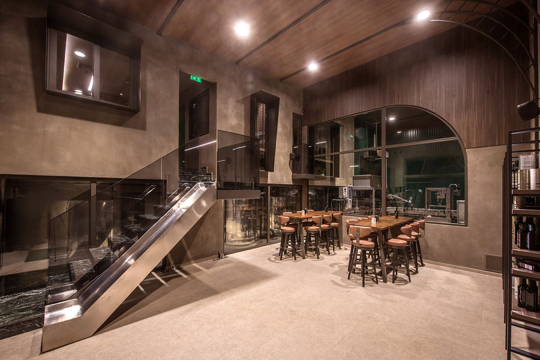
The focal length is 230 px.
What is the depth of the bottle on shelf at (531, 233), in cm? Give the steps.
Edge pixels: (531, 217), (530, 249)
Actual span ≈ 30.8 cm
Span in the image = √((531 - 530)² + (249 - 217)²) = 32 px
Depth = focal length × actual span / span in the image = 230 × 30.8 / 32 = 221.4 cm
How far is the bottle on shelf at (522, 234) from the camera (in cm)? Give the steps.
Edge pixels: (521, 217), (521, 248)
Actual span ≈ 31.2 cm
Span in the image = 248 - 217 = 31 px
Depth = focal length × actual span / span in the image = 230 × 31.2 / 31 = 231.5 cm
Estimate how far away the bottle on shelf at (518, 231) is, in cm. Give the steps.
Edge pixels: (522, 216), (517, 246)
Actual span ≈ 34.2 cm
Span in the image = √((522 - 517)² + (246 - 216)²) = 30 px
Depth = focal length × actual span / span in the image = 230 × 34.2 / 30 = 262.2 cm
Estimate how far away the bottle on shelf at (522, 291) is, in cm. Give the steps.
Edge pixels: (523, 278), (520, 307)
Actual span ≈ 28.3 cm
Span in the image = √((523 - 520)² + (307 - 278)²) = 29 px
Depth = focal length × actual span / span in the image = 230 × 28.3 / 29 = 224.4 cm
